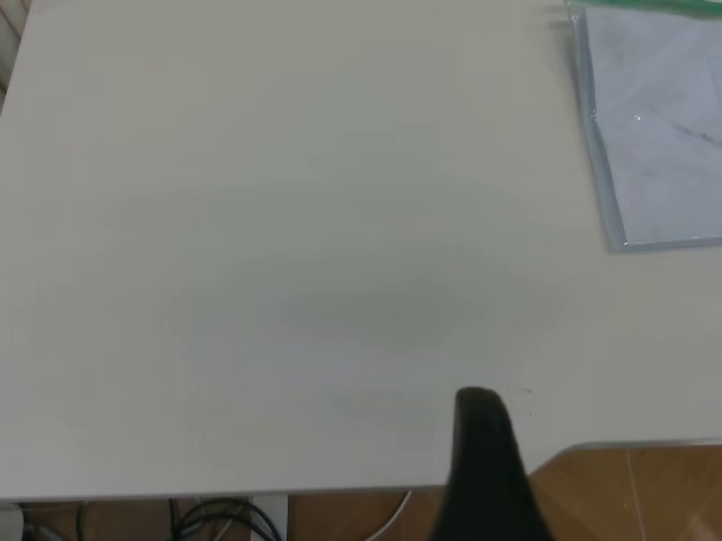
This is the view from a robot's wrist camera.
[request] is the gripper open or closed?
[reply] Can't tell from this view.
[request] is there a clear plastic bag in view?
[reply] Yes, there is.
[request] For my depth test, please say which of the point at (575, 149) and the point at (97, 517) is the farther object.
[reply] The point at (97, 517).
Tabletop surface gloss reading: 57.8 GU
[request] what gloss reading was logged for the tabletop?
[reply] The tabletop's gloss reading is 57.8 GU.
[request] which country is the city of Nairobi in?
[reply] Kenya
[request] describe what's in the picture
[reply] A mostly bare white tabletop with a clear plastic bag at the upper right, a blurry dark shape at the bottom, and cables on a brown floor below the table edge.
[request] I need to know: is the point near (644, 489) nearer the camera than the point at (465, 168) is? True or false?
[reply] False.
